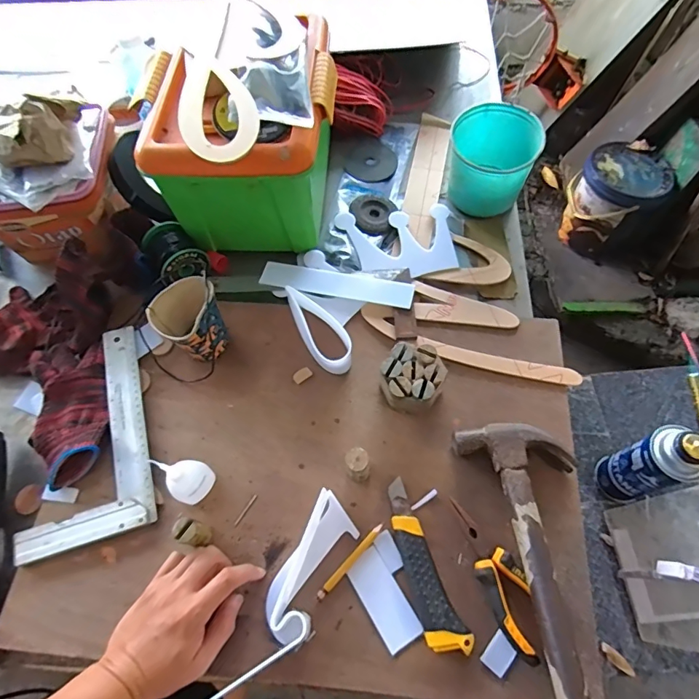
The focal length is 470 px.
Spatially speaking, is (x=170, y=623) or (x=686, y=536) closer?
(x=170, y=623)

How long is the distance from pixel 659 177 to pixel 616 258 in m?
0.233

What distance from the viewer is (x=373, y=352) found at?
597 millimetres

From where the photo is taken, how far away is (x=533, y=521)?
46.3 centimetres

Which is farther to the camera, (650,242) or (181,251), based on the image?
(650,242)

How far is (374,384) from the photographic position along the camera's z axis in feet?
1.901

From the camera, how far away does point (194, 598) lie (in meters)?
0.435

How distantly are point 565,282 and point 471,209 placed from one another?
2.619 ft

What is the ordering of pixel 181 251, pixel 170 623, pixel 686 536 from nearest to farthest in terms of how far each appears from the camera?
pixel 170 623
pixel 686 536
pixel 181 251

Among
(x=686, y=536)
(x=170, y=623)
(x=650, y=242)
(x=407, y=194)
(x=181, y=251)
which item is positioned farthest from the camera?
(x=650, y=242)

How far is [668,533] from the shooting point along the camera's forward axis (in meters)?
0.534

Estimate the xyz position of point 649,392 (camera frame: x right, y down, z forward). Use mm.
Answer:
(481, 70, 748)

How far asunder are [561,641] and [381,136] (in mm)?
733

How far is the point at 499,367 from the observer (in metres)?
0.578

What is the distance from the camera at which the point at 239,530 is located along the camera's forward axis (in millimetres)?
510

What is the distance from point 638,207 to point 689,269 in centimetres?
28.0

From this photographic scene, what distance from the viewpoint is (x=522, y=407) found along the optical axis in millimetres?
548

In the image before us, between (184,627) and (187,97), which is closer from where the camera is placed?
(184,627)

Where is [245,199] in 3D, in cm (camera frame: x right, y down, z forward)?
(-13.1, -18.8, 58.6)

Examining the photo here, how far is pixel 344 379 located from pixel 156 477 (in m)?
0.245

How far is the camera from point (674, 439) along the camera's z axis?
0.543 meters

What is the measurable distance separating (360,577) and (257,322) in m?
0.337

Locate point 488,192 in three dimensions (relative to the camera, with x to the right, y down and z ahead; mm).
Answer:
(195, -221, 655)
